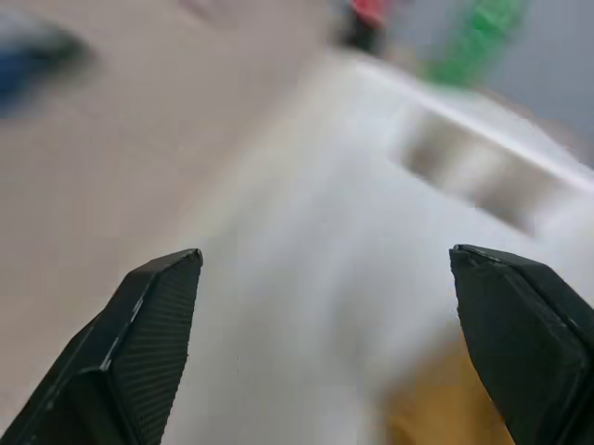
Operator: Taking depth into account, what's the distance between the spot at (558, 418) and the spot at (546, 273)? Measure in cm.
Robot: 2.6 centimeters or so.
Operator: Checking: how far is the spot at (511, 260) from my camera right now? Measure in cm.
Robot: It's roughly 7.8 centimeters from the lens.
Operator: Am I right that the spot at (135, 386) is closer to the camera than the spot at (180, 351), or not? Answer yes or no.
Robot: Yes
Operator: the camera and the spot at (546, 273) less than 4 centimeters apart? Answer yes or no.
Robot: No
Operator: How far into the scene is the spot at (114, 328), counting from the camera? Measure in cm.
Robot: The depth is 6.2 centimeters.
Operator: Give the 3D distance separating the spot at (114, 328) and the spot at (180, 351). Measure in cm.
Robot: I'd say 2.5 centimeters.
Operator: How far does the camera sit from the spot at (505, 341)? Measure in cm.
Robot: It's 7.2 centimeters away.
